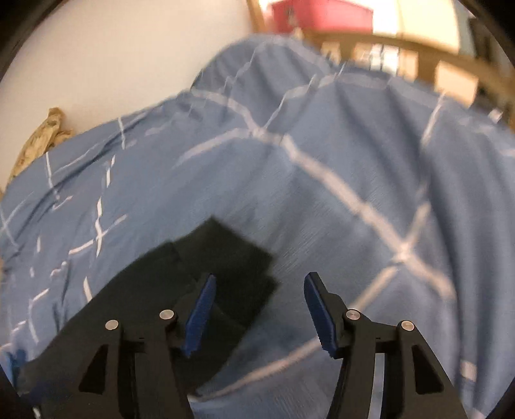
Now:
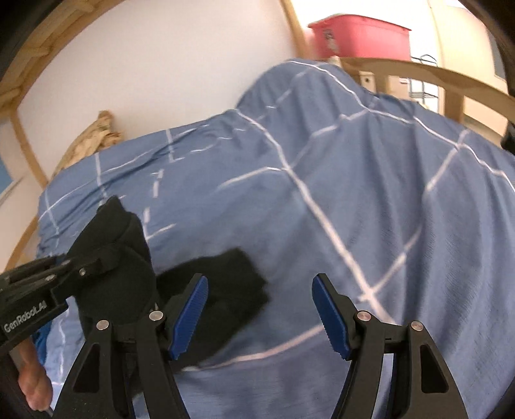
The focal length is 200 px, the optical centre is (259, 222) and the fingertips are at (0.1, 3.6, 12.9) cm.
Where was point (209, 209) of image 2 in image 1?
[171, 186]
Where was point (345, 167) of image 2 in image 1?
[329, 122]
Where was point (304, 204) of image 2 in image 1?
[290, 162]
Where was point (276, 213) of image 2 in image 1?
[256, 177]
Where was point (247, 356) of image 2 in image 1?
[264, 370]
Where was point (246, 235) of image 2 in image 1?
[222, 206]
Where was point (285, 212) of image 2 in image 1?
[267, 174]
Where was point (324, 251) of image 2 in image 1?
[332, 212]
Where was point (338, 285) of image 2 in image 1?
[363, 250]
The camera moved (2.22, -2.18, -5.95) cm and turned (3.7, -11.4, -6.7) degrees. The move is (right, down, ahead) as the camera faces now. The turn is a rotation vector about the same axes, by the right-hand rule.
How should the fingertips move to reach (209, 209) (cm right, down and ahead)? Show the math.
Match in image 1: (171, 186)
Lens distortion: too large to triangulate
Depth: about 33.4 cm
Right of the camera: about -8.6 cm
Down from the camera: about -2.2 cm
From the fingertips = (right, down, depth) - fingertips = (-8.6, -2.2, 33.4) - (0.1, 3.6, 12.9) = (-8.7, -5.8, 20.5) cm
Would the fingertips close on that exact spot? no
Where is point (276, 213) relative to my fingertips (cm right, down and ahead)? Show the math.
Match in image 1: (256, 177)
Lens distortion: small
With the camera's turn undone = (256, 177) rotated by (-3.7, 11.4, 6.7) degrees = (301, 192)
Parallax in x = 301 - 276 = 25 px
Pixels from centre = 301 - 259 = 42 px
Depth = (focal length * move right - pixels from centre * move ahead) / parallax = (200 * 2.22 - 42 * (-5.95)) / 25 = (444 - (-249.9)) / 25 = 693.9 / 25 = 27.8 cm
Right of the camera = (x - centre x) * depth / focal length = (276 - 259) * 27.8 / 200 = 2.4 cm
Down from the camera = (y - centre y) * depth / focal length = (213 - 222) * 27.8 / 200 = -1.3 cm
From the fingertips = (right, down, depth) - fingertips = (2.4, -1.3, 27.8) - (0.1, 3.6, 12.9) = (2.3, -4.9, 14.9) cm
Would the fingertips close on that exact spot? no
